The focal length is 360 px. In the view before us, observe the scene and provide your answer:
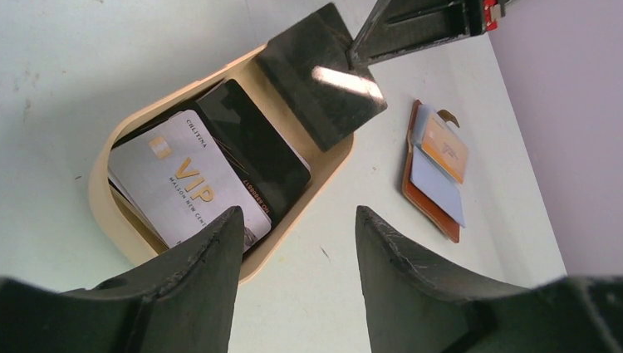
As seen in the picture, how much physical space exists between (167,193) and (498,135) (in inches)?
24.31

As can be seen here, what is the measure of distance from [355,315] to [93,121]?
23.1 centimetres

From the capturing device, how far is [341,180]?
0.323 metres

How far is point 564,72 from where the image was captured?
0.744m

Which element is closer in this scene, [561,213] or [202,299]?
[202,299]

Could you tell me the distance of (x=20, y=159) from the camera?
0.170m

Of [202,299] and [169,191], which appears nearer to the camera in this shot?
[202,299]

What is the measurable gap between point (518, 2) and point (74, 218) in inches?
38.30

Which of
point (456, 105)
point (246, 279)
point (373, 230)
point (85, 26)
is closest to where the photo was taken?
point (373, 230)

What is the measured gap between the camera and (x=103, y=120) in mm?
202

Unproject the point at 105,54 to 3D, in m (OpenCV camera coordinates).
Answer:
(-0.127, -0.075, 0.214)

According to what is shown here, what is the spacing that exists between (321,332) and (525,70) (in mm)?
796

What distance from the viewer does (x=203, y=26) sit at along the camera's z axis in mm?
271

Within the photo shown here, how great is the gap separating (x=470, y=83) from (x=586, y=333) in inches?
26.13

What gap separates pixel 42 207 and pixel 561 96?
2.905 ft

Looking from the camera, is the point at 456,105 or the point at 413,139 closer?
the point at 413,139

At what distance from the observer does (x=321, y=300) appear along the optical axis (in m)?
0.269

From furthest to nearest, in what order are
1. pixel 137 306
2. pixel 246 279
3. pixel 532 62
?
pixel 532 62 > pixel 246 279 > pixel 137 306

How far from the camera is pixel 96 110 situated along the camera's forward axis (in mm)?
201

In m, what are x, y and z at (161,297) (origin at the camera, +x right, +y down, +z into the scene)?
(-0.026, 0.021, 0.062)

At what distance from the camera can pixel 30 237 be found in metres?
0.164

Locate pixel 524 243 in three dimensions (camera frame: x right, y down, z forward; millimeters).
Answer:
(334, 106, 566)

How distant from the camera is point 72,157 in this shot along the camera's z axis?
7.31 inches
